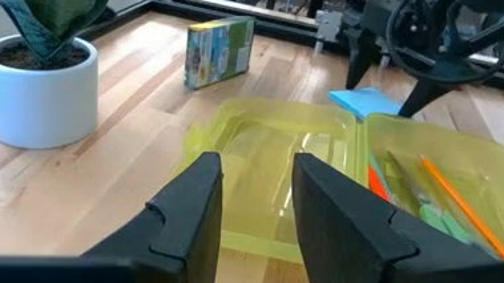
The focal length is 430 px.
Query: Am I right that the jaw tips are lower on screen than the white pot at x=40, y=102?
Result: yes
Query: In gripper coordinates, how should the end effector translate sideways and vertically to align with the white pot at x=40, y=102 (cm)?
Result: 16.0 centimeters to the left / 6.5 centimeters down
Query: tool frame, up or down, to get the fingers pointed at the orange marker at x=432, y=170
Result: down
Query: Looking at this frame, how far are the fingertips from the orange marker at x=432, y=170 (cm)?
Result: 35.7 centimeters
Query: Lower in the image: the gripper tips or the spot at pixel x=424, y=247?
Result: the spot at pixel x=424, y=247
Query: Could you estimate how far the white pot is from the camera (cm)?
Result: 34.6 centimeters
